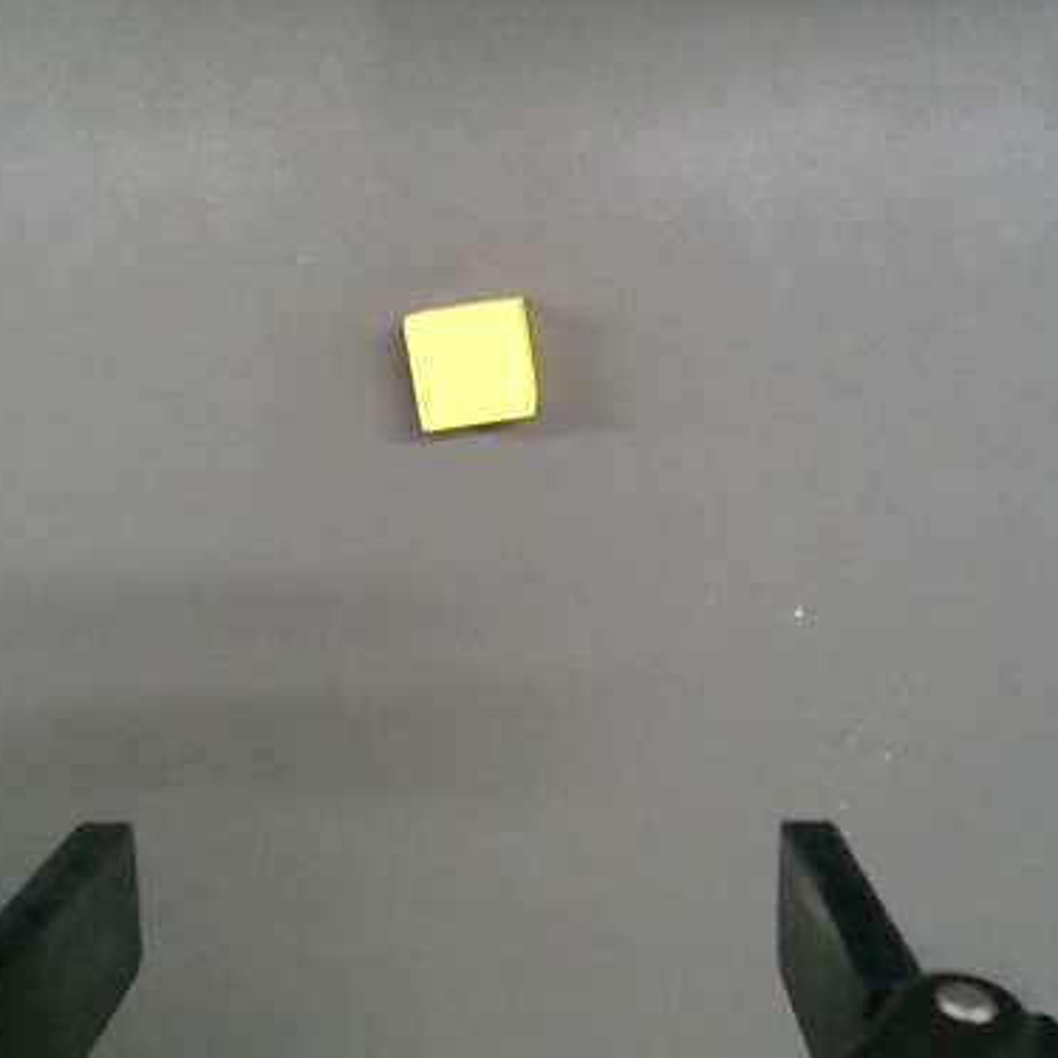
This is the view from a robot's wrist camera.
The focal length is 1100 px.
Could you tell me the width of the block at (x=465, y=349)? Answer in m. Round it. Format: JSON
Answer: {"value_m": 0.05}
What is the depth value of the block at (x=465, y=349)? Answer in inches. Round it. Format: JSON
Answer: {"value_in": 18}
